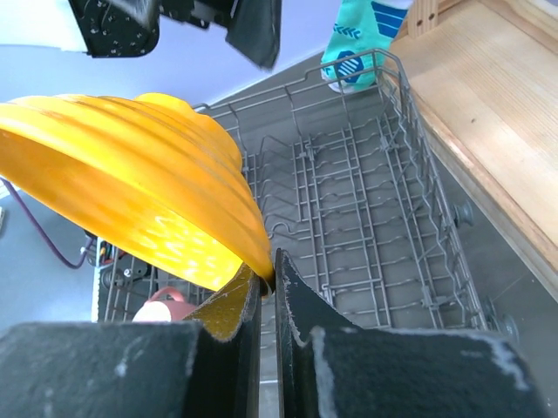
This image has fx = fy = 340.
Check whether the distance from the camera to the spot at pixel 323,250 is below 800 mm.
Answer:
yes
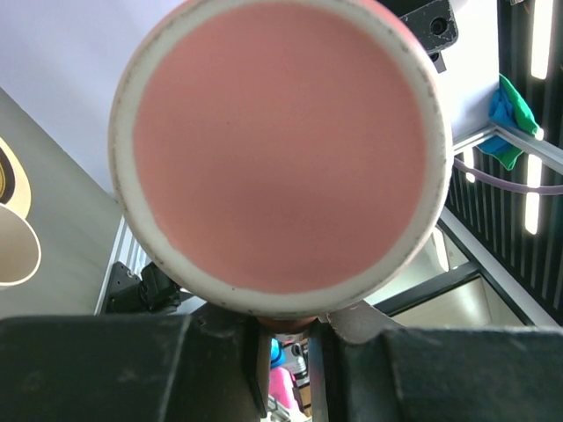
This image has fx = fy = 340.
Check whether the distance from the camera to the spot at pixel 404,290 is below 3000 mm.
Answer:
no
